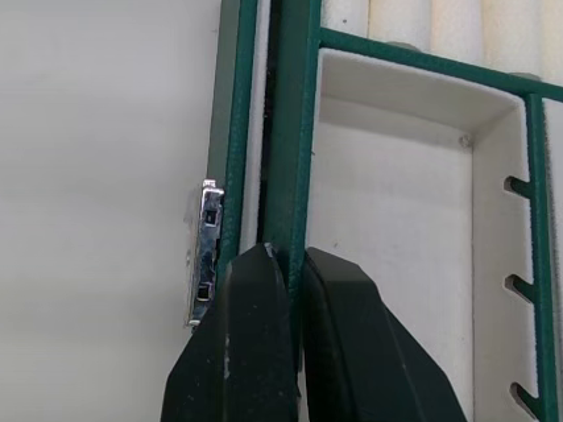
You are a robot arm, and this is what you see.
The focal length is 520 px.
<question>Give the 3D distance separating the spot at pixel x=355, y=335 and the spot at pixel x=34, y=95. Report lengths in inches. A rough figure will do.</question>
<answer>Around 6 in.</answer>
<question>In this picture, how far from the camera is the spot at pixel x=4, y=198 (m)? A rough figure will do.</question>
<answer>Around 0.15 m.</answer>
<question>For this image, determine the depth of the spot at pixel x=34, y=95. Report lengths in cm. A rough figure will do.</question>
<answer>Around 16 cm.</answer>
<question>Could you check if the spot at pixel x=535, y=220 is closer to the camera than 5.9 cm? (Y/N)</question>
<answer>N.</answer>
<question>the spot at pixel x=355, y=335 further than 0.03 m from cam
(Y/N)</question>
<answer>Y.</answer>
